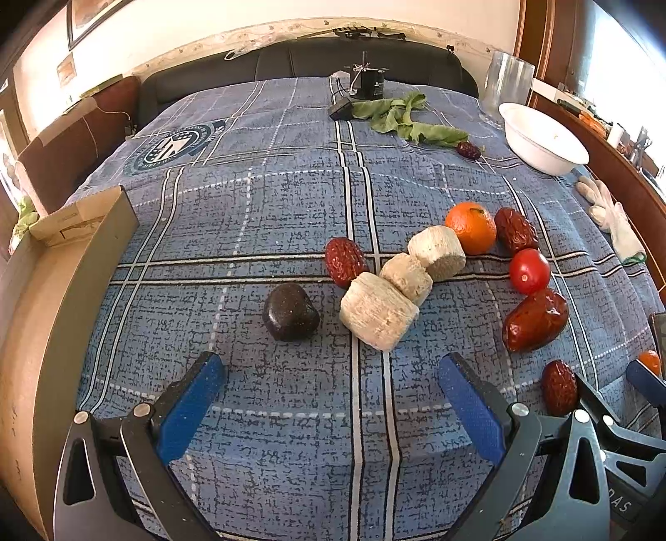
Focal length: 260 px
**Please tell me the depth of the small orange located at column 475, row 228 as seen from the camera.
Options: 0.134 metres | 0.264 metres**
0.134 metres

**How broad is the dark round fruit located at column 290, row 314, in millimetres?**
23 millimetres

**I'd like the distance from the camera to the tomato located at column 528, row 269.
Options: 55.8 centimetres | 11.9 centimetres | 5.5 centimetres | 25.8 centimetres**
11.9 centimetres

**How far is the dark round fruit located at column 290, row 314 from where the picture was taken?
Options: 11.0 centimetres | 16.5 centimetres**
11.0 centimetres

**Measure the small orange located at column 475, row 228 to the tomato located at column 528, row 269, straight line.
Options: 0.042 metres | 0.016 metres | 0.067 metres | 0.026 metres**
0.042 metres

